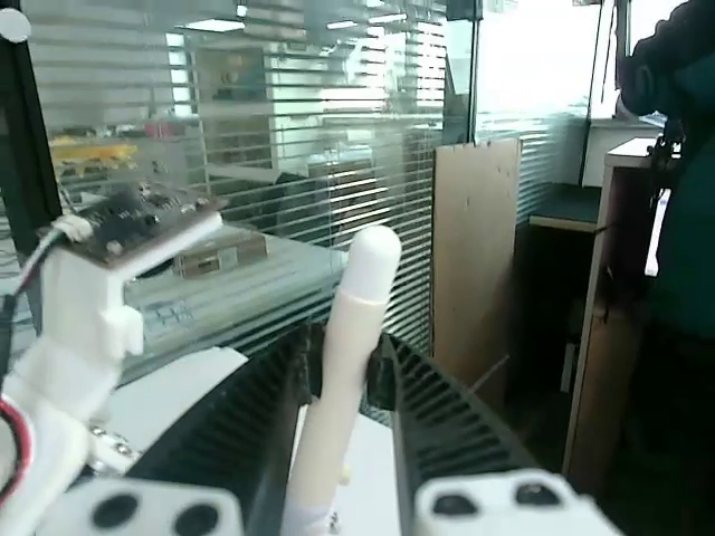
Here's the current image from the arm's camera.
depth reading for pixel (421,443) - 90 millimeters
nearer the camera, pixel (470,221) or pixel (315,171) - Pixel (315,171)
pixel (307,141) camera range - 856 millimeters
